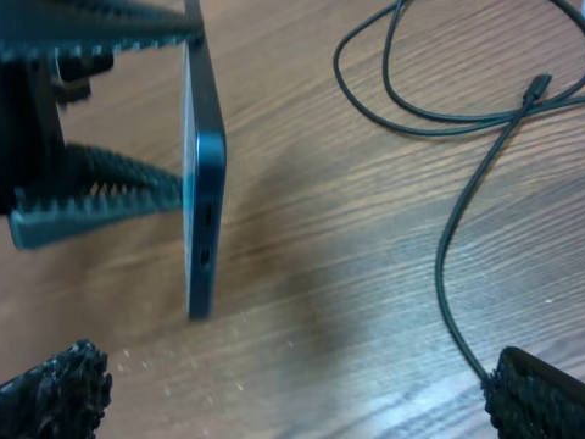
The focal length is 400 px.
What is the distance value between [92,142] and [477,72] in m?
0.393

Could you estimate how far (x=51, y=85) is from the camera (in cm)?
19.7

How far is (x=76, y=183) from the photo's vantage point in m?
0.199

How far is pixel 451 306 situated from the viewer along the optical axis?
0.240m

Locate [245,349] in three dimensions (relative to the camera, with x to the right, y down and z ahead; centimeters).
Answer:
(-3.2, 8.8, 27.0)

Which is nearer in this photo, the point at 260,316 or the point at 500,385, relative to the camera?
the point at 500,385

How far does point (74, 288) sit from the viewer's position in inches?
13.61

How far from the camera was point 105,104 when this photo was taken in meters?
0.466

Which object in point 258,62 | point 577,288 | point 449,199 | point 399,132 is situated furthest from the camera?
point 258,62

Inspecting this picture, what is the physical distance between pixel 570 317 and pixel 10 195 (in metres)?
0.294

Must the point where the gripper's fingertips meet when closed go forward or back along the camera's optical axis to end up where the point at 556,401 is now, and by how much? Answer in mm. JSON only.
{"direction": "back", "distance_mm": 25}

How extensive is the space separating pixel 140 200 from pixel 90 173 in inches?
1.67

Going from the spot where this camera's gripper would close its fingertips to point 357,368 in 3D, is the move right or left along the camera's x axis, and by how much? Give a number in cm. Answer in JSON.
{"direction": "right", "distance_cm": 3.7}

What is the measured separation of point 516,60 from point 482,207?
139 millimetres

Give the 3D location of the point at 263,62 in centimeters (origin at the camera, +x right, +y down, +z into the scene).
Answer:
(-2.9, -16.2, 40.9)

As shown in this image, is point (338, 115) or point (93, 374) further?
point (338, 115)

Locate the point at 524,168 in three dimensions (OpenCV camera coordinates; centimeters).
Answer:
(16.0, -3.5, 26.5)

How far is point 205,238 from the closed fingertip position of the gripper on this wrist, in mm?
44

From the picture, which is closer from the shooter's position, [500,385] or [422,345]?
[500,385]

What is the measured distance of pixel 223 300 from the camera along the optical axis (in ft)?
0.960

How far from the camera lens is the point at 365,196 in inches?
11.63

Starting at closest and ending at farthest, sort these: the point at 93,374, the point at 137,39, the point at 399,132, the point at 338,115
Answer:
1. the point at 93,374
2. the point at 137,39
3. the point at 399,132
4. the point at 338,115

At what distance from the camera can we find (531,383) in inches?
3.05

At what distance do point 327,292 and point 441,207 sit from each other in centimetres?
9.9

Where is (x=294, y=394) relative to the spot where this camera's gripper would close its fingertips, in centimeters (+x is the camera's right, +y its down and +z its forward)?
(-0.2, 7.4, 15.1)

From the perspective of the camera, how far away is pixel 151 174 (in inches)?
8.15

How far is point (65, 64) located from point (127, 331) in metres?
0.192
